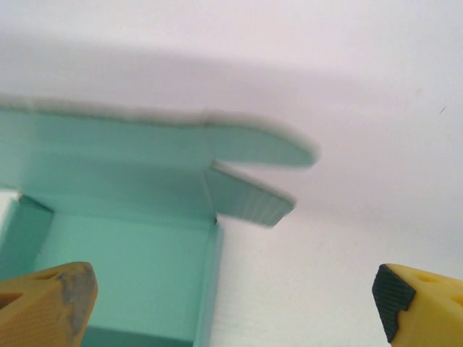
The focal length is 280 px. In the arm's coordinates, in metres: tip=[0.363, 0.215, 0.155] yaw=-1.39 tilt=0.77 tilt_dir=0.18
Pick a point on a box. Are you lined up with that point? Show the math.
Box: pixel (152, 233)
Where the gripper would land if lowered straight down: (235, 270)
Gap right in the picture ≈ -0.067 m
Gap up in the picture ≈ 0.029 m
Picture right, in the arm's axes = (cos(yaw), sin(yaw)) = (cos(-1.39), sin(-1.39)) = (0.180, -0.984)
Picture up, in the arm's axes = (-sin(yaw), cos(yaw)) = (0.984, 0.180)
Move = gap right × picture right + gap up × picture up = -0.067 × (0.180, -0.984) + 0.029 × (0.984, 0.180) = (0.016, 0.071) m
Target = tip + move = (0.363, 0.215) + (0.016, 0.071) = (0.379, 0.286) m
Length of the move = √(0.016² + 0.071²) = 0.073 m
Lined up (within 0.02 m)? 0.073 ≥ 0.02, so no
